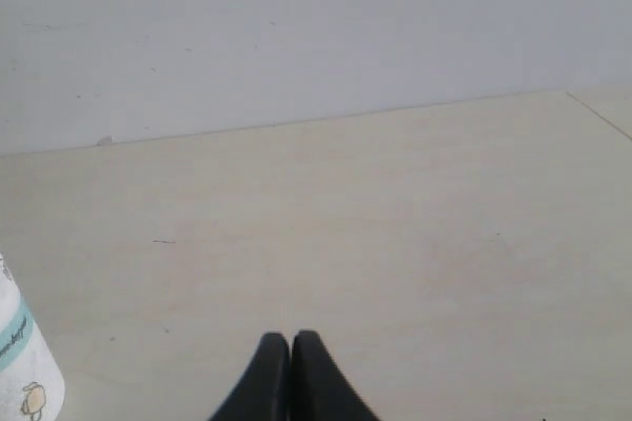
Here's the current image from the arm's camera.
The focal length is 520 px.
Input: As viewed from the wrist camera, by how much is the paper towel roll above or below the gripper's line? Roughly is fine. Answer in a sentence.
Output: Relative to where the jaws point in the wrist view, the paper towel roll is 11cm down.
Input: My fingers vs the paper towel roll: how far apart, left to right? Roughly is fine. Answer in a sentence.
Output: The lateral offset of the paper towel roll from the gripper fingertips is 16cm to the left.
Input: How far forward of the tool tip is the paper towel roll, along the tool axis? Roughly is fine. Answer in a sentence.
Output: The approach-axis offset between the TCP and the paper towel roll is 15cm.
